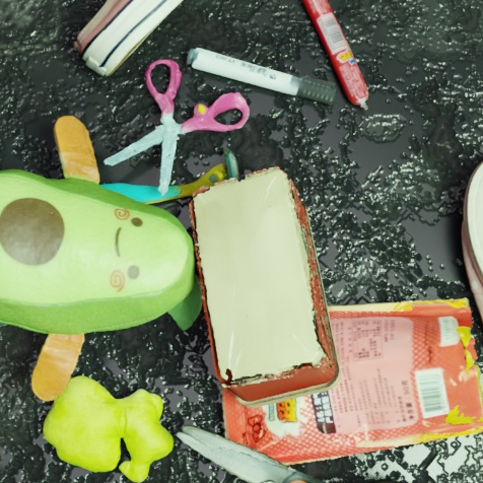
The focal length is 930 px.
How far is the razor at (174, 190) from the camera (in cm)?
77.4
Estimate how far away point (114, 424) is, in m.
0.730
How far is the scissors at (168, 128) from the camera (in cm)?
77.7
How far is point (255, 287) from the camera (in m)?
0.669
